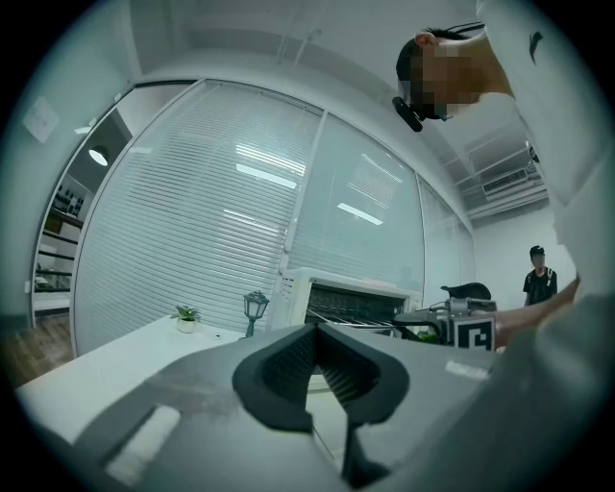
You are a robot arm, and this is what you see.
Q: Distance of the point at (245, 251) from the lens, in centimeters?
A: 56.1 centimeters.
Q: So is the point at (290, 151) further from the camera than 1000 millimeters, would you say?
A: No.
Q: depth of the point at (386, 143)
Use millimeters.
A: 1091 millimeters.
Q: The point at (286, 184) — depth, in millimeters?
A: 676 millimeters.
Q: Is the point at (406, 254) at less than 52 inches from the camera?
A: Yes.
